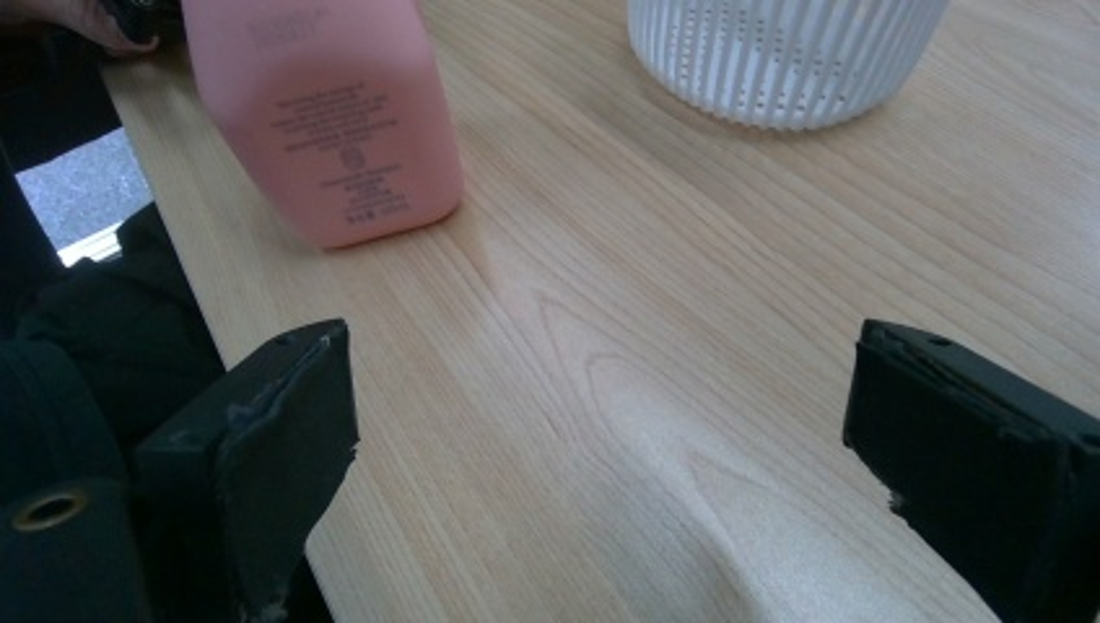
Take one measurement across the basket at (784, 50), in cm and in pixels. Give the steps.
Physical size ≈ 10.4 cm
Opposite edges: (644, 64), (917, 64)
Apparent size = 917 - 644 = 273 px
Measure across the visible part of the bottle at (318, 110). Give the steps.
Physical size ≈ 6.5 cm
Opposite edges: (221, 134), (438, 82)
Apparent size = √((438 - 221)² + (134 - 82)²) = 223 px
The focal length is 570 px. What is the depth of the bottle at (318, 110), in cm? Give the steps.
Depth = focal length · physical size / apparent size = 570 · 6.5 / 223 = 16.6 cm
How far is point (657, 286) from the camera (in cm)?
19.3
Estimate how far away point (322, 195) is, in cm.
18.8
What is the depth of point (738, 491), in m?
0.152
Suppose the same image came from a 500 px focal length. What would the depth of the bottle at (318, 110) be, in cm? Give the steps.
Depth = focal length · physical size / apparent size = 500 · 6.5 / 223 = 14.6 cm
